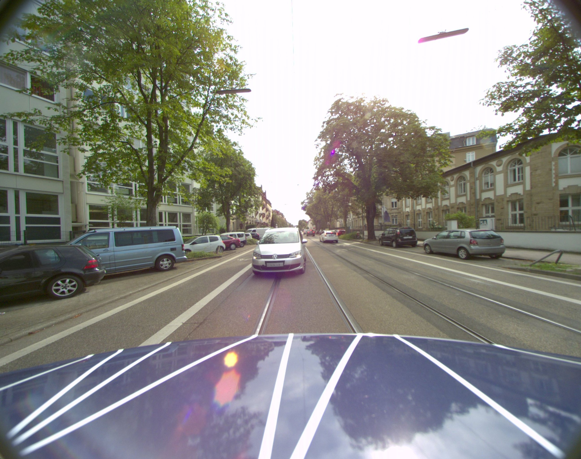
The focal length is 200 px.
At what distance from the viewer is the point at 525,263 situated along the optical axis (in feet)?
28.3

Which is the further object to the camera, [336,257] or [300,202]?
[300,202]

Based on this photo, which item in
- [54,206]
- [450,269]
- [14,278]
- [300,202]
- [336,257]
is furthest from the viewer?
[300,202]

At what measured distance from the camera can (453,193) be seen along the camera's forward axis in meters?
24.2

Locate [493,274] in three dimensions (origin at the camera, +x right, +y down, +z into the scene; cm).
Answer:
(703, 148, 712)

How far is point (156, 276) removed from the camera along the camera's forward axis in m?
8.55

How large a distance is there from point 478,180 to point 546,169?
554cm

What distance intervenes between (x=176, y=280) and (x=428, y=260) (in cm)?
1159

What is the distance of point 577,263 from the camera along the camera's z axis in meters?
7.94

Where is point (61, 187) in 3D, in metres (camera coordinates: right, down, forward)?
(-13.91, -2.70, 12.31)

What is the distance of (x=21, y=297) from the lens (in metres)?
4.86

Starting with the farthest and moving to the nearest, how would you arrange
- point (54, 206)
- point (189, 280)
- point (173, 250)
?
1. point (54, 206)
2. point (173, 250)
3. point (189, 280)

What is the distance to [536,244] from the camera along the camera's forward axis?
10789 millimetres

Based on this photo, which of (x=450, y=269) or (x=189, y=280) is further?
(x=450, y=269)

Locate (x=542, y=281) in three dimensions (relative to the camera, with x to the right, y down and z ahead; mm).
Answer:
(7691, 1511, 6247)

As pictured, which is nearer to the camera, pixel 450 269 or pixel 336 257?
pixel 450 269

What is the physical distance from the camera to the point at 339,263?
999 cm

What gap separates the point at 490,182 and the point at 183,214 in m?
34.7

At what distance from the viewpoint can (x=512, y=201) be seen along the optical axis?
17693 millimetres

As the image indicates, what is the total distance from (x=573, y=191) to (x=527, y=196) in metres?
2.18

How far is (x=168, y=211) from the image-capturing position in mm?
23634

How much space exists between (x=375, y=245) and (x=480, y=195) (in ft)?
40.3

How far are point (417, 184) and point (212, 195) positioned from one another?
1839cm
